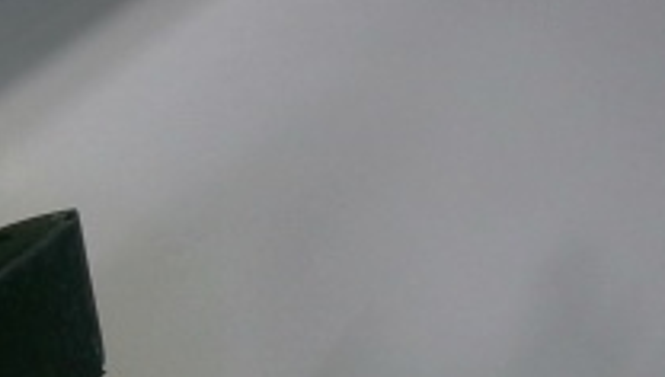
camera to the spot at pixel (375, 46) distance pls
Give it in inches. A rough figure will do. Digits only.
8

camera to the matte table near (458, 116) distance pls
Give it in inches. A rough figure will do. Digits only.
7

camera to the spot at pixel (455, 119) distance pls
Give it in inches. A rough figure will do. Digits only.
7

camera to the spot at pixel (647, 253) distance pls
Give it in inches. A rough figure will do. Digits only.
6

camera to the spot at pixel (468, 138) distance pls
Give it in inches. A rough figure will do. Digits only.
7

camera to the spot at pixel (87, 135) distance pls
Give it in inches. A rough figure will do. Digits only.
7

